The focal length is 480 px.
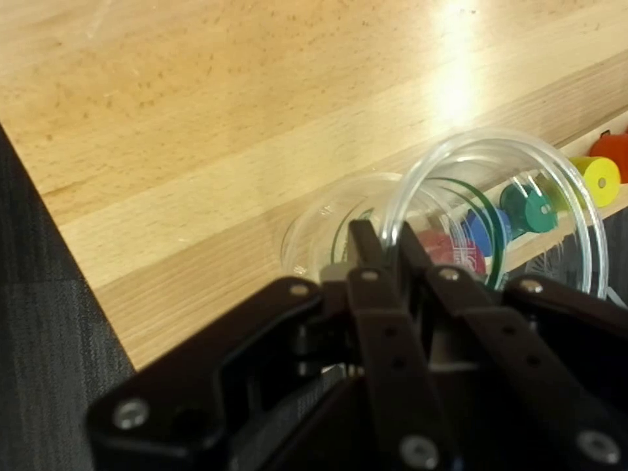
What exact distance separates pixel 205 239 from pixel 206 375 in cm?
22.6

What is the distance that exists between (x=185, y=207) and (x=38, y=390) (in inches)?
38.24

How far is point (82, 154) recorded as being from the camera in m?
0.280

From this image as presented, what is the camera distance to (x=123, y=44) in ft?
0.920

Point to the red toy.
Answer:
(452, 249)

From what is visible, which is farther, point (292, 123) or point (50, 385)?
point (50, 385)

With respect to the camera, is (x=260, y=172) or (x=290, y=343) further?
(x=260, y=172)

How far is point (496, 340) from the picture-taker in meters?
0.092

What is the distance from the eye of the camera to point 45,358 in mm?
1039

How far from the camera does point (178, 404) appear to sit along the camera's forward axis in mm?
80

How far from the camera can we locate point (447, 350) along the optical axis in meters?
0.111

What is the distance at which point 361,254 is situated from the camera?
143mm

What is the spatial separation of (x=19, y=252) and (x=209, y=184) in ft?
2.957

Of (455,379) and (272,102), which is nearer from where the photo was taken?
(455,379)

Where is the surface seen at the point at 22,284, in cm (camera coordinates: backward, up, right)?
(-101.5, -10.4, -62.0)

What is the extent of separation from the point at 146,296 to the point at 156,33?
0.159 m

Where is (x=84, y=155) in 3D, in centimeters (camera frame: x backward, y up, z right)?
(-28.0, 4.7, -13.4)

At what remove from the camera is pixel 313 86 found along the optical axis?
315 millimetres
